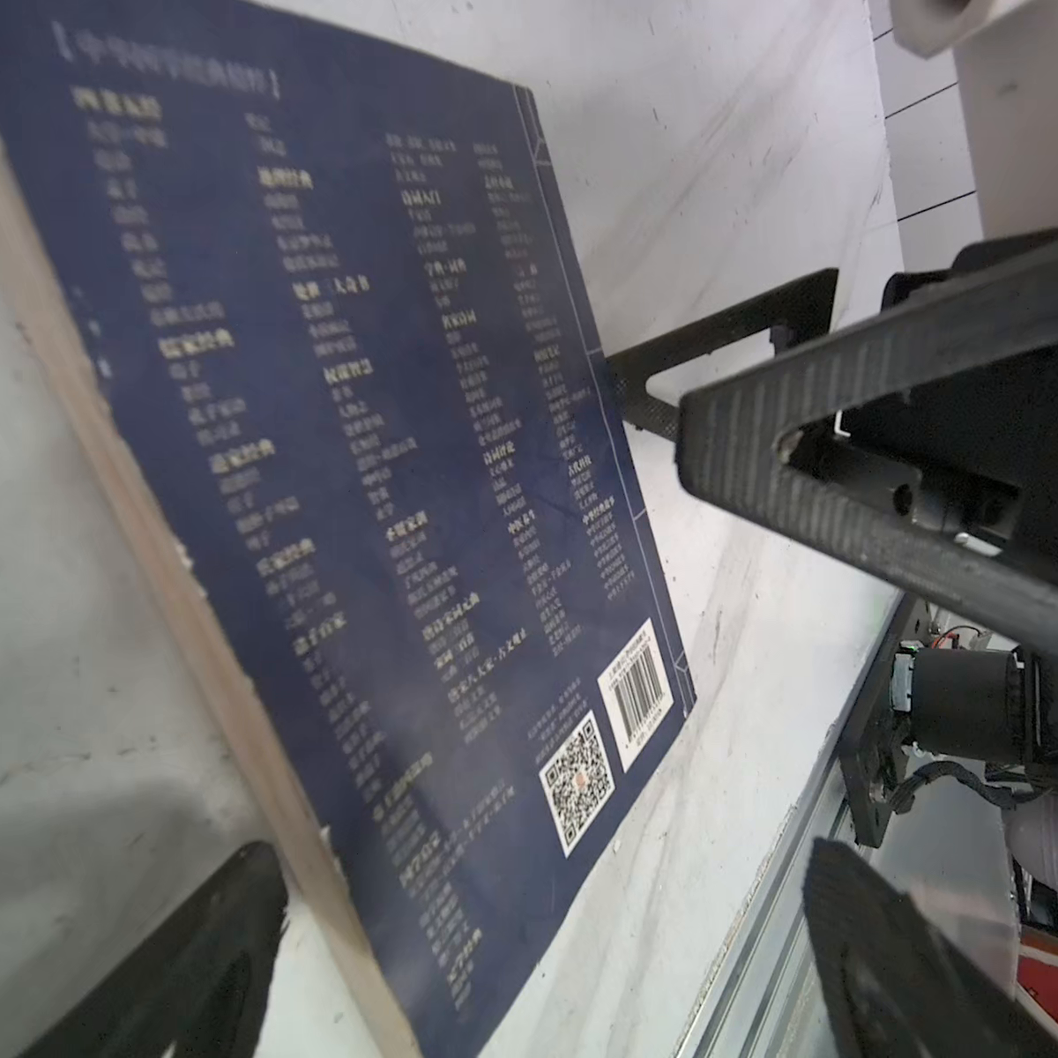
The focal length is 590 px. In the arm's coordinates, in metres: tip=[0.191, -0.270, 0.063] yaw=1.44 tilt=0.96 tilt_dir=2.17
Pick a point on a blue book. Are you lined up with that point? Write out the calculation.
Blue book: pixel (264, 200)
Going straight down, the gripper lands at: (434, 828)
Offset right in the picture: about -0.037 m
Offset up in the picture: about 0.099 m
Picture right, in the arm's axes = (cos(yaw), sin(yaw)) = (cos(1.44), sin(1.44)) = (0.130, 0.991)
Picture up, in the arm's axes = (-sin(yaw), cos(yaw)) = (-0.991, 0.130)
Move = offset right * picture right + offset up * picture up = -0.037 * (0.130, 0.991) + 0.099 * (-0.991, 0.130) = (-0.103, -0.024) m
New position = tip + move = (0.191, -0.270) + (-0.103, -0.024) = (0.088, -0.294) m
Distance to move = sqrt((-0.103)^2 + (-0.024)^2) = 0.106 m
Lined up (within 0.02 m)? 0.106 >= 0.02, so no
